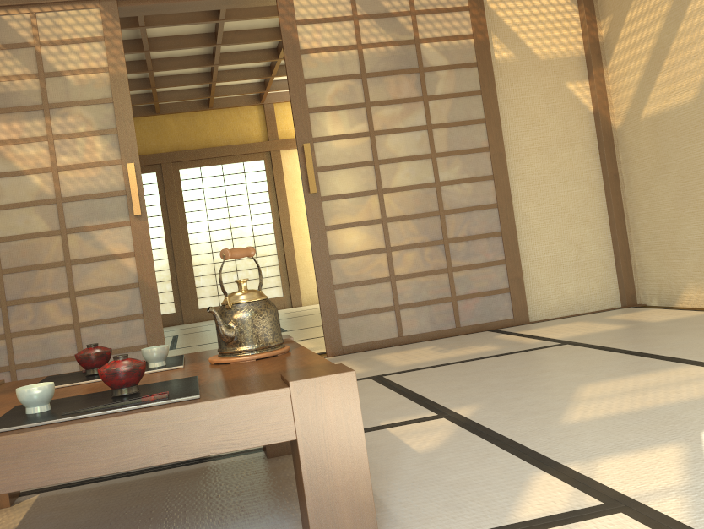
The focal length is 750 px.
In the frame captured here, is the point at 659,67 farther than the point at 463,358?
Yes

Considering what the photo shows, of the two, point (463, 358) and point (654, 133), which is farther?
point (654, 133)

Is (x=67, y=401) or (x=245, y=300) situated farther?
(x=245, y=300)

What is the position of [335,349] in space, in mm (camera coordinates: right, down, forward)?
(-100, 512, 4529)

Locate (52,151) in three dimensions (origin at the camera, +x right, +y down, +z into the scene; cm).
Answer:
(-171, -64, 421)

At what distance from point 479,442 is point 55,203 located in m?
3.04

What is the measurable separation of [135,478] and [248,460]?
34cm

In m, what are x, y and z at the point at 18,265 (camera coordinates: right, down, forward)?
(-1.88, 0.01, 4.16)

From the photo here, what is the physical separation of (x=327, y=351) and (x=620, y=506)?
308cm

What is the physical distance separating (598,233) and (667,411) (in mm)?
2997

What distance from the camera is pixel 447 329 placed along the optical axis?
4.68m

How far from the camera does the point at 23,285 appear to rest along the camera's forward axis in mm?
4162

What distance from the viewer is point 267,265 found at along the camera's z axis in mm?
10487

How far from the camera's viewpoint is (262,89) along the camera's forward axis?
978 centimetres

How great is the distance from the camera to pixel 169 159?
10.1 m

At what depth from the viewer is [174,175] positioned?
10.2 meters

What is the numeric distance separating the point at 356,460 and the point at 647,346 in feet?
7.56

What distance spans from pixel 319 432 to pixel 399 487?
0.49m

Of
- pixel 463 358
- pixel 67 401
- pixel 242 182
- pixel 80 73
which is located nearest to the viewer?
pixel 67 401

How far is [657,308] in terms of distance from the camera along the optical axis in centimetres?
462

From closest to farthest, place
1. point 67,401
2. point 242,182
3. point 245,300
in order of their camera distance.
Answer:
point 67,401 < point 245,300 < point 242,182

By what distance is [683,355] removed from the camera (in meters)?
3.01

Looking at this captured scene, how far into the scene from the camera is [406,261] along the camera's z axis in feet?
15.2
